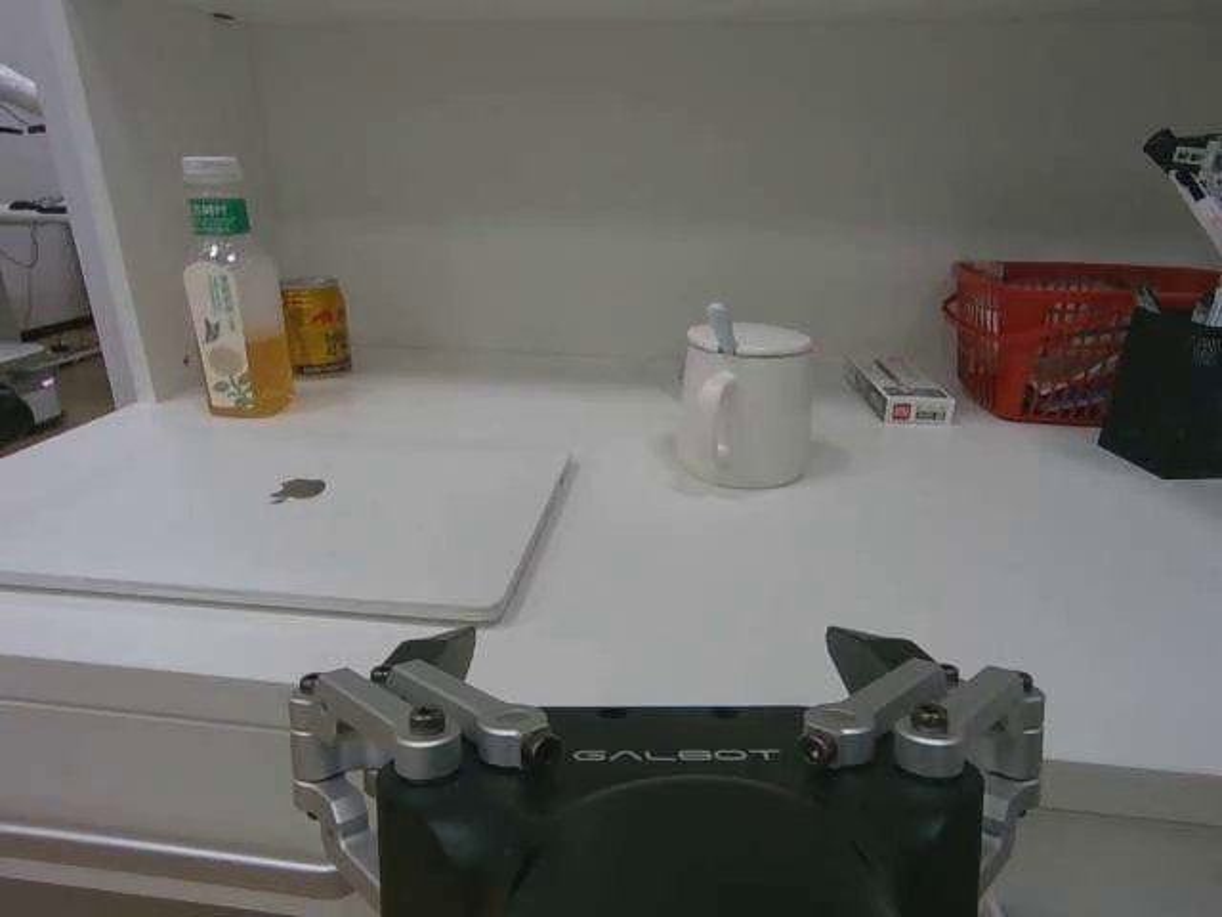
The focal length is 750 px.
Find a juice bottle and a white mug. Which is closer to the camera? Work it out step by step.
Juice bottle: pixel (231, 277), depth ≈ 57.6 cm
White mug: pixel (745, 425), depth ≈ 48.5 cm
Comparison: 48.5 < 57.6
Closer: white mug
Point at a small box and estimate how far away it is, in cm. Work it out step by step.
Location: (892, 386)
Endpoints: (856, 391), (944, 391)
Size in pixels = 944 − 856 = 88 px
Actual size ≈ 7.8 cm
Distance = focal length × actual size / size in pixels = 750 × 7.8 / 88 = 66.5 cm
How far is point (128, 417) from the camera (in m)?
0.625
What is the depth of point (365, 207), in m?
0.798
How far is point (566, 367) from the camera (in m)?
0.781
